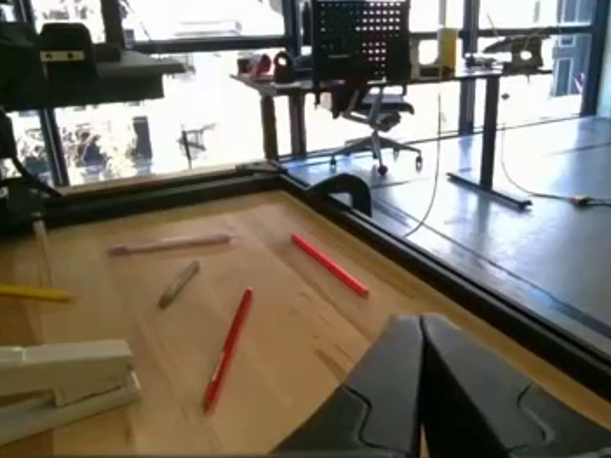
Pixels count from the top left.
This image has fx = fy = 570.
From the surface at x=312, y=147 to the surface at x=328, y=406 it is 4.1 metres.
The distance separating the surface at x=592, y=70 and the surface at x=239, y=408 is roughly 5.7 metres.
The surface at x=239, y=408 appears at a camera distance of 0.4 metres.
The distance between the lens and the surface at x=444, y=249 is 2.7 metres.
